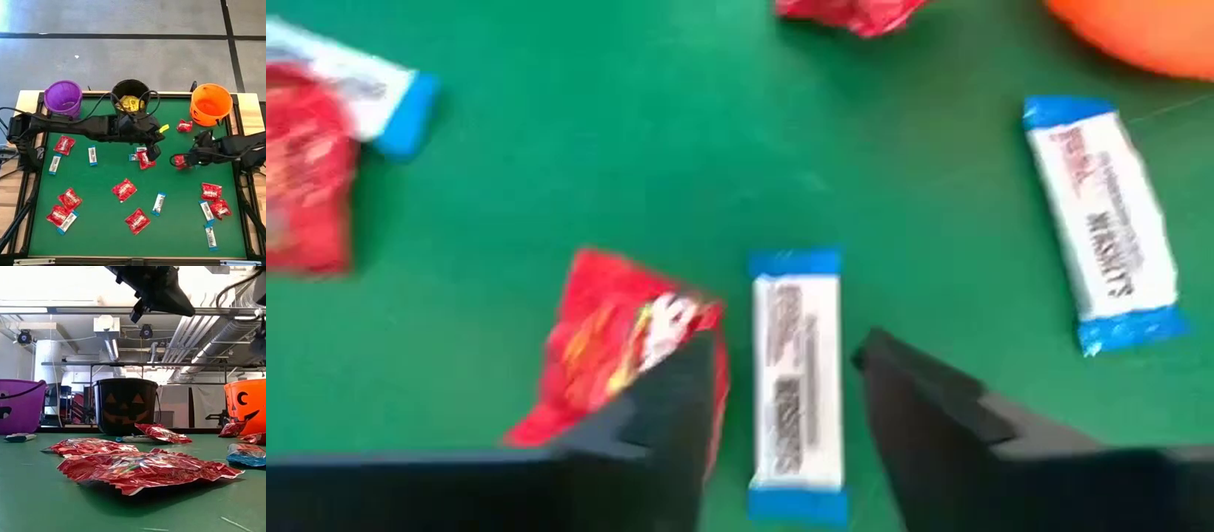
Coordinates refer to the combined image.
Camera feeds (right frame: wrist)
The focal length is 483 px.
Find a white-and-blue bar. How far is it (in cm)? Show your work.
Position in the image: (795, 319)
Opposite edges: (754, 386), (842, 386)
Apparent size = 842 - 754 = 88 px
True size ≈ 3.1 cm
Distance from the camera = focal length · true size / apparent size = 483 · 3.1 / 88 = 17.0 cm
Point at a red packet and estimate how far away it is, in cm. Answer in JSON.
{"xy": [615, 347], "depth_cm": 16.4}
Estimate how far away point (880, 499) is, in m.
0.17
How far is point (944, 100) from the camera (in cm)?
18.6
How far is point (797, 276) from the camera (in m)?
0.17
